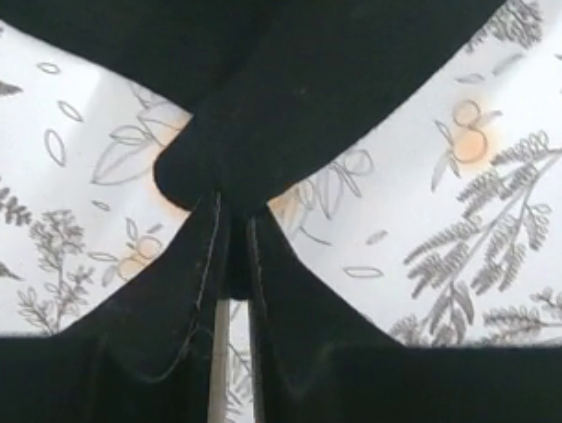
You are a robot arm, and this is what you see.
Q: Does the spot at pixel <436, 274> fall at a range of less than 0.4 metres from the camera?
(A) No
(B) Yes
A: (B) Yes
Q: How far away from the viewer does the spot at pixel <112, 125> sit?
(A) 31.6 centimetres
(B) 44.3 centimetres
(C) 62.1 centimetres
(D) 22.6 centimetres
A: (D) 22.6 centimetres
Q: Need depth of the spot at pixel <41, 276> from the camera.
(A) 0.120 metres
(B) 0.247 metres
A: (B) 0.247 metres
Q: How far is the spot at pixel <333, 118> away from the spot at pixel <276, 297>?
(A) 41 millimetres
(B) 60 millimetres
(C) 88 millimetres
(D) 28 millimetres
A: (C) 88 millimetres
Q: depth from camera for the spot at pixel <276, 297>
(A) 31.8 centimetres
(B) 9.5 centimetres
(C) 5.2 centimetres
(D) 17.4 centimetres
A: (B) 9.5 centimetres
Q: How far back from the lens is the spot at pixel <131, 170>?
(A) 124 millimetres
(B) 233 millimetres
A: (B) 233 millimetres
